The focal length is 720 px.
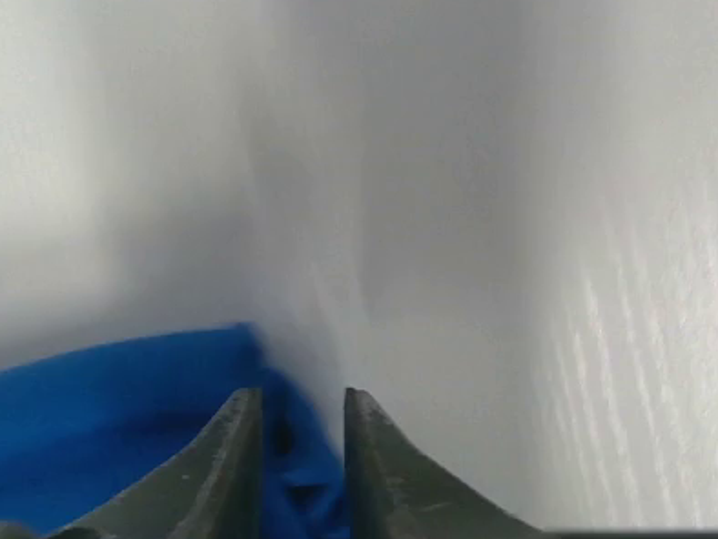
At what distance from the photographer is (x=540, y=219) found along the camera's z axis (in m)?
0.149

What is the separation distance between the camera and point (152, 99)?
0.579 feet

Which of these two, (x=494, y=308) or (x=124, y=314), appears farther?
(x=124, y=314)

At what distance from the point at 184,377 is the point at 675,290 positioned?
112mm

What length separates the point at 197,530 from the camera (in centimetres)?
7.6

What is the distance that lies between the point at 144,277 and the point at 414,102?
8.3cm

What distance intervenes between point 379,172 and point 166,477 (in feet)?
0.289

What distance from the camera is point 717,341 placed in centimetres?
14.1

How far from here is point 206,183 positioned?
175 mm

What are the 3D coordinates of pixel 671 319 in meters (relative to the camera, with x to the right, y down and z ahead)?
(0.061, 0.010, 0.144)

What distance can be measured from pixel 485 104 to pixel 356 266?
0.045 m

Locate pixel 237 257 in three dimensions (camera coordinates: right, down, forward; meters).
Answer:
(-0.030, -0.003, 0.175)

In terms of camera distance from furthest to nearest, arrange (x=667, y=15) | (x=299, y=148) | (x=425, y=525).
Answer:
1. (x=299, y=148)
2. (x=667, y=15)
3. (x=425, y=525)

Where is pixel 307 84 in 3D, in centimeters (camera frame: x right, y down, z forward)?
(-1.2, -4.1, 16.2)

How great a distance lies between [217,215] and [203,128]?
2.1cm

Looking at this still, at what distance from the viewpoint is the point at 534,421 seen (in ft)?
0.511

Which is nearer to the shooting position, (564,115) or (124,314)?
(564,115)

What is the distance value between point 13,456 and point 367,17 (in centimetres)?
15.0

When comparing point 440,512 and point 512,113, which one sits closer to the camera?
point 440,512

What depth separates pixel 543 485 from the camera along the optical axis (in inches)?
6.18

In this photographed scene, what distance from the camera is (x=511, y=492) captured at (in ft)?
0.524

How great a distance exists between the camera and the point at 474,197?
15.3 centimetres

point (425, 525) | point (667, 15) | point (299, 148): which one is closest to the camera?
point (425, 525)
